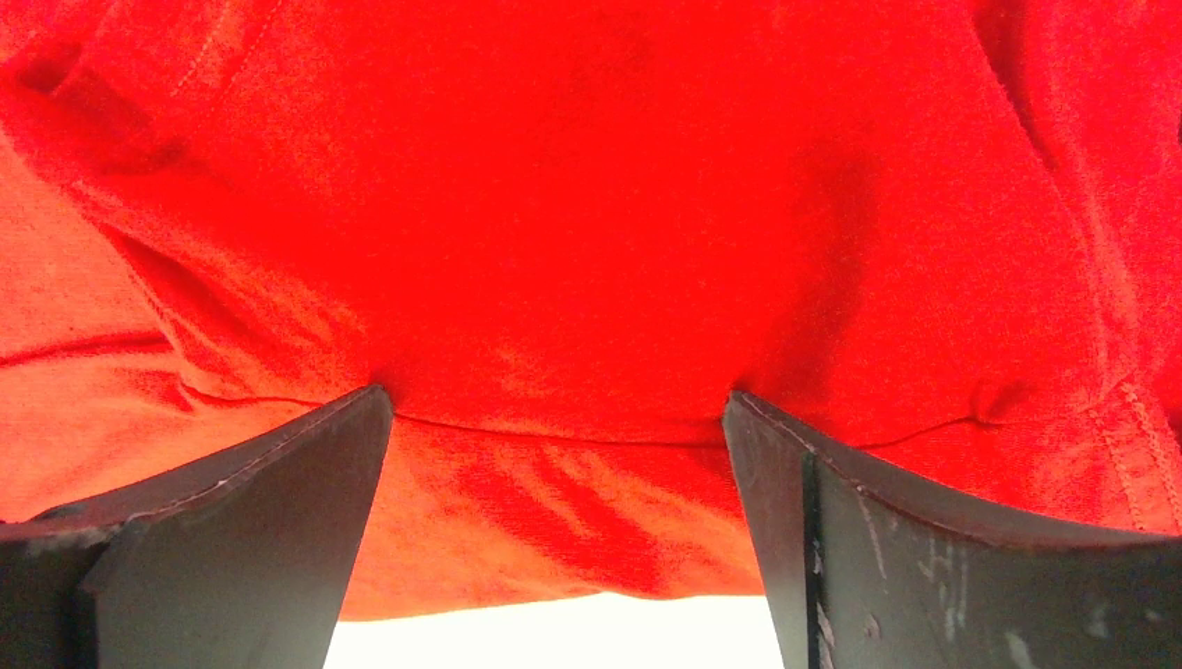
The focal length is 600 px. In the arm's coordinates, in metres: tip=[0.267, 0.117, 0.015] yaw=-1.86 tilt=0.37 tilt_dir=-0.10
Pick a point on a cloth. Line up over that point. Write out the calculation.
Cloth: pixel (559, 215)
Where the gripper would land: (561, 403)
Gap right in the picture ≈ 0.002 m
Gap up in the picture ≈ 0.050 m
Picture right, in the arm's axes = (cos(yaw), sin(yaw)) = (cos(-1.86), sin(-1.86)) = (-0.285, -0.958)
Picture up, in the arm's axes = (-sin(yaw), cos(yaw)) = (0.958, -0.285)
Move = gap right × picture right + gap up × picture up = 0.002 × (-0.285, -0.958) + 0.050 × (0.958, -0.285) = (0.047, -0.016) m
Goal = tip + move = (0.267, 0.117) + (0.047, -0.016) = (0.314, 0.101) m
Length of the move = √(0.047² + (-0.016)²) = 0.050 m
Lined up before moving (within 0.02 m)? 0.050 ≥ 0.02, so no
